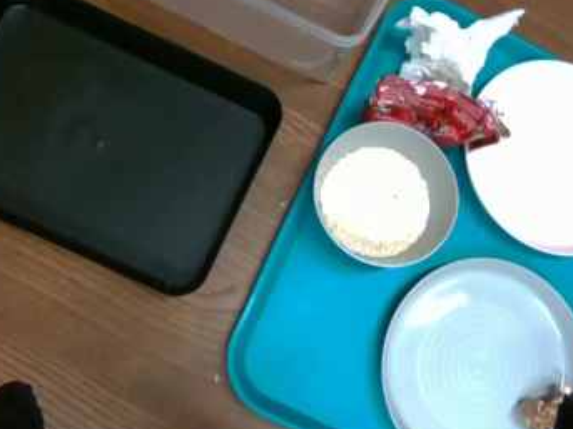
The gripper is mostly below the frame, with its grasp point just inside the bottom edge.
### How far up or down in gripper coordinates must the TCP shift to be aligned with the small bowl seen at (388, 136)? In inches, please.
down 2.5 inches

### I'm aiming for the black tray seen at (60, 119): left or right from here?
left

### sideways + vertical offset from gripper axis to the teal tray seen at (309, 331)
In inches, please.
right 0.4 inches / down 8.3 inches

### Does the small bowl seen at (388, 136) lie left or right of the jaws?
right

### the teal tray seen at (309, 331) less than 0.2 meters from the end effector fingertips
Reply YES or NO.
NO

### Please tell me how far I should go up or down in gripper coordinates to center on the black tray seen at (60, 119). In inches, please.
down 2.0 inches

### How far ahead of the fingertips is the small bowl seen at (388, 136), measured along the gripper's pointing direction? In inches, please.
roughly 14.7 inches

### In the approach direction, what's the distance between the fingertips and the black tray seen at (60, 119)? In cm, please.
roughly 37.8 centimeters

